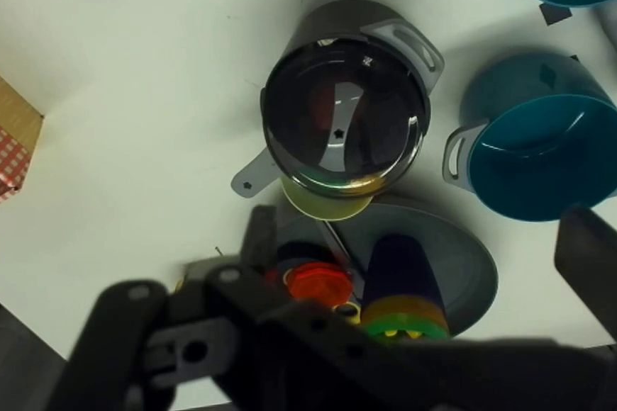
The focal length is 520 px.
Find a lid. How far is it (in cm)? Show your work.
Position in the image: (344, 110)
Edge pixels: (265, 125), (426, 110)
Apparent span = √((426 − 265)² + (125 − 110)²) = 162 px
True span ≈ 11.2 cm
Depth = focal length × true span / apparent span = 520 × 11.2 / 162 = 36.0 cm
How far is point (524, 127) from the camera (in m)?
0.449
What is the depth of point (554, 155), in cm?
44.8
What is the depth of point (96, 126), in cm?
49.7
